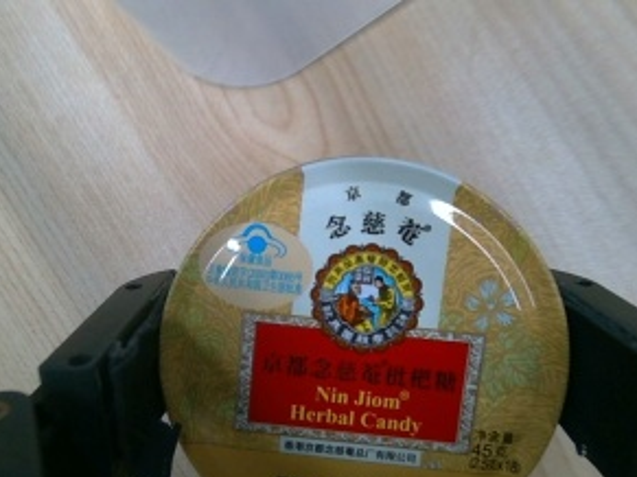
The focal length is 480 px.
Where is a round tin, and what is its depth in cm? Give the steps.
Position in the image: (364, 366)
Opposite edges: (163, 340), (565, 340)
Apparent size = 565 − 163 = 402 px
Physical size ≈ 6.5 cm
Distance = focal length × physical size / apparent size = 480 × 6.5 / 402 = 7.8 cm
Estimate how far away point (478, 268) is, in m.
0.07
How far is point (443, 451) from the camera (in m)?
0.08
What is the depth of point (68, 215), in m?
0.13
